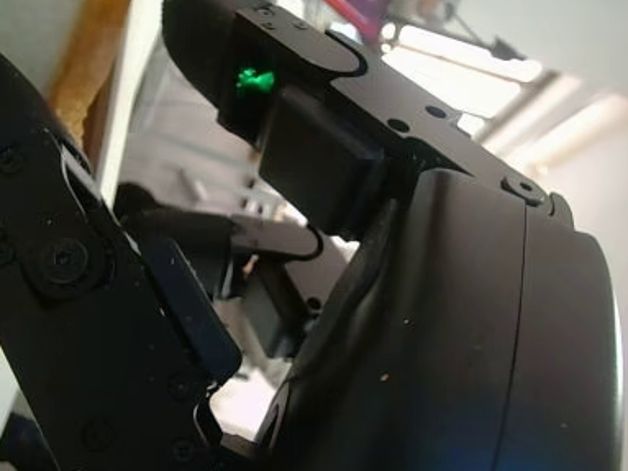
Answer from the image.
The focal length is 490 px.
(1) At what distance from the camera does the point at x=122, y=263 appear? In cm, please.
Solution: 7.3
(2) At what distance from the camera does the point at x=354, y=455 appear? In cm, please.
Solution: 5.5
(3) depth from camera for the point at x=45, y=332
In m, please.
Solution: 0.068
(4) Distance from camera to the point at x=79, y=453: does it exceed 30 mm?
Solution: Yes
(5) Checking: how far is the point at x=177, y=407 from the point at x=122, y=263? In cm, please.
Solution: 2.3
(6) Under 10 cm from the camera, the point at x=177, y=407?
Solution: Yes
